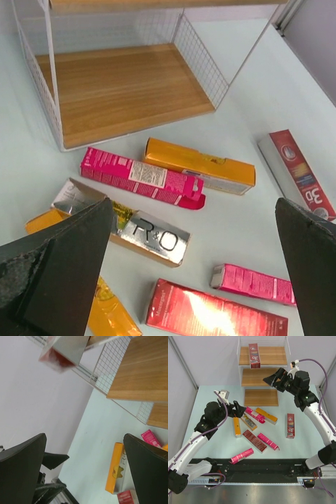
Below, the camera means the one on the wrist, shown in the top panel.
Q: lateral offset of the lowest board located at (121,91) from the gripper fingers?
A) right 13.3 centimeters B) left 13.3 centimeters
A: B
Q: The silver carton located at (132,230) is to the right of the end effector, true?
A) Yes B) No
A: B
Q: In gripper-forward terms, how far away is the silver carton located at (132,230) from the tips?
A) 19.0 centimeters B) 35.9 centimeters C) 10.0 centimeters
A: C
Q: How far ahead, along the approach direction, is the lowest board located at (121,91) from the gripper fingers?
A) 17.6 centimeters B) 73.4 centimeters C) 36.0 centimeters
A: C
